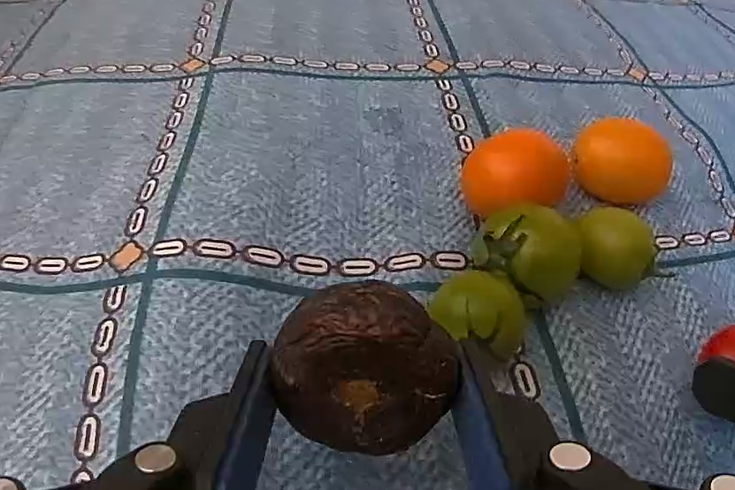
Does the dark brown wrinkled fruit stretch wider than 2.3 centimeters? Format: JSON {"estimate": true}
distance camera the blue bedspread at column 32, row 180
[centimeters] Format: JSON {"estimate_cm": 19.6}
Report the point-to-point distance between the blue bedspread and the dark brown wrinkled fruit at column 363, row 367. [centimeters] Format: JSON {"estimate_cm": 17.3}
